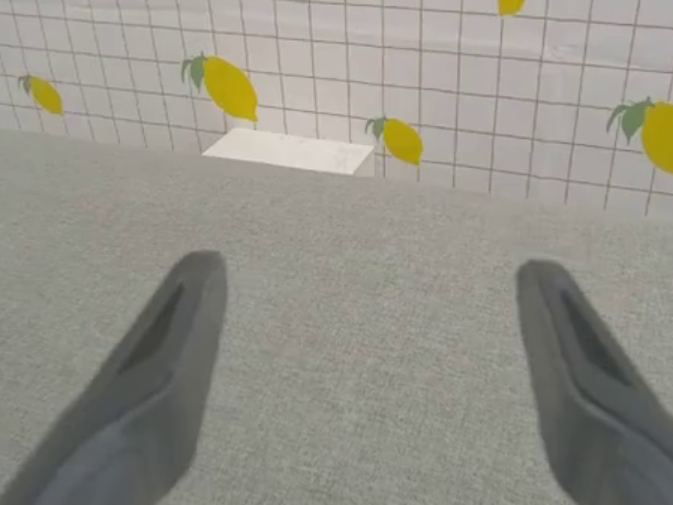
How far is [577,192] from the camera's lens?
2.997 ft

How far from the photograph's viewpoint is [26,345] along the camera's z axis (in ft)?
1.04

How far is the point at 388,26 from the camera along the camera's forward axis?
0.90 meters

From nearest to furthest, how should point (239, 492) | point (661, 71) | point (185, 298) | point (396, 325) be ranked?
point (185, 298) < point (239, 492) < point (396, 325) < point (661, 71)

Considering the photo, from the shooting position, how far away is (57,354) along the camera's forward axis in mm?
311

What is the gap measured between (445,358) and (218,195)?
0.631 feet

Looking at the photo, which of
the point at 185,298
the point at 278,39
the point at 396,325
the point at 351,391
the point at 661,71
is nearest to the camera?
the point at 185,298

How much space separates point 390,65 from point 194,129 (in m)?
0.33

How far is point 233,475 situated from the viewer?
25.5 centimetres

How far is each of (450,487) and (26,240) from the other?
26.1 centimetres

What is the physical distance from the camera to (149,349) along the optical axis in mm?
92

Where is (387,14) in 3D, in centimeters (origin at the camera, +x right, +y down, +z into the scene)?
(6.5, -29.3, 89.2)

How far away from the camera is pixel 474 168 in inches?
37.82

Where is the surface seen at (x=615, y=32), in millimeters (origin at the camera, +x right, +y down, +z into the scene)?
(314, -247, 807)

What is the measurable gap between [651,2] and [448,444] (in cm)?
68.5

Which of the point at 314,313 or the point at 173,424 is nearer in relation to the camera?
the point at 173,424

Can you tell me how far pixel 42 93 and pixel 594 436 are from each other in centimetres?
123.1

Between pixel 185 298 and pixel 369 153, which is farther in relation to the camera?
pixel 369 153

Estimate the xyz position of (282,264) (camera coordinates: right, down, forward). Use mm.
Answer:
(-26, 6, 365)

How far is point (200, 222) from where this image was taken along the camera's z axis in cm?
40.4

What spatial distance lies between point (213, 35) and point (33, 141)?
0.53 metres

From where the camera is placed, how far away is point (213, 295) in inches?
4.06

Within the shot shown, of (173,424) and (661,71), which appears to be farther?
(661,71)
